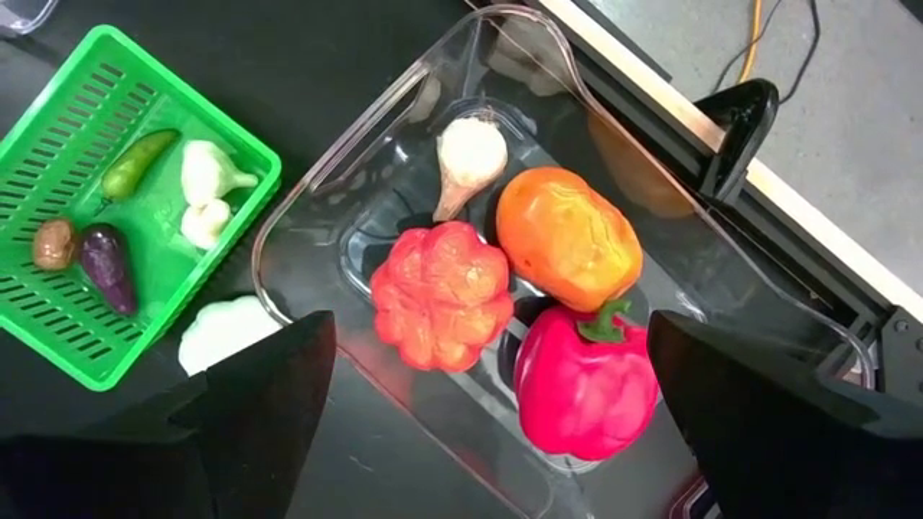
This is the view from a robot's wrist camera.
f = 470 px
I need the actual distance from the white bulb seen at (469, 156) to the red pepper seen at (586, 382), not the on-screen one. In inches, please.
around 5.4 inches
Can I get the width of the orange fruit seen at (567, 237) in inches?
around 2.3 inches
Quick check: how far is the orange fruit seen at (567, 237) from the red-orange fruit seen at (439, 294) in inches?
around 2.9 inches
